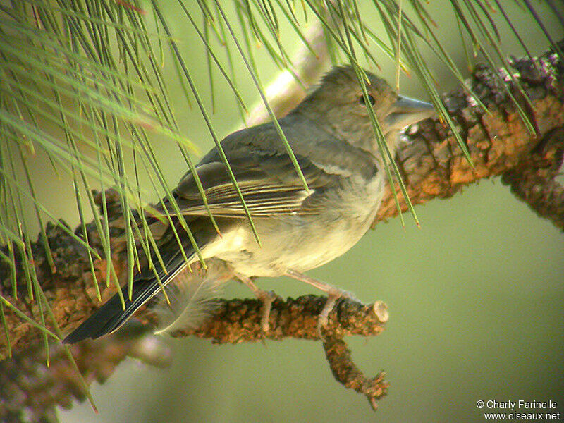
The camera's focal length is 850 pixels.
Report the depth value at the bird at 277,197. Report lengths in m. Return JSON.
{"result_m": 0.289}

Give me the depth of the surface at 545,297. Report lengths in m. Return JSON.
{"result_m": 0.364}

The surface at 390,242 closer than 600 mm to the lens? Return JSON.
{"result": true}

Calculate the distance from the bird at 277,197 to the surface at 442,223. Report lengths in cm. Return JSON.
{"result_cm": 11.9}

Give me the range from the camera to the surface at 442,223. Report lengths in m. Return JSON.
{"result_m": 0.382}

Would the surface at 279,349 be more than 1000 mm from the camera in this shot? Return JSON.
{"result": false}

